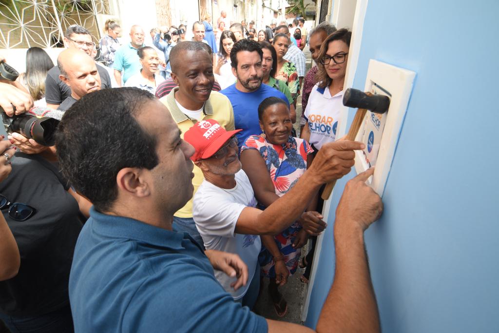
<question>Quick one: depth of the camera lens at pixel (36, 128)?
1) 114.6 centimetres
2) 59.6 centimetres
3) 31.0 centimetres</question>
<answer>1</answer>
<question>how much further is the rubber mallet at pixel (359, 116) than point (469, 283) from the cam
1) 26.8 centimetres
2) 50.9 centimetres
3) 14.1 centimetres
4) 7.4 centimetres</question>
<answer>1</answer>
<question>which one is more distant the red baseball cap at pixel (207, 138) or the person holding phone at pixel (225, 60)
1) the person holding phone
2) the red baseball cap</question>
<answer>1</answer>
<question>What is the distance between the camera and point (98, 233)?
1) 38.9 centimetres
2) 85.0 centimetres
3) 185.8 centimetres</question>
<answer>2</answer>
<question>Taking point (209, 136) as the closer one, how much farther is the woman with eyeglasses at pixel (325, 110)?
1) 91.3 centimetres
2) 50.6 centimetres
3) 164.8 centimetres</question>
<answer>2</answer>
<question>Tell me the distance from the viewpoint to point (132, 163).
1) 83.4 centimetres
2) 50.8 centimetres
3) 136.8 centimetres
4) 224.4 centimetres</question>
<answer>1</answer>
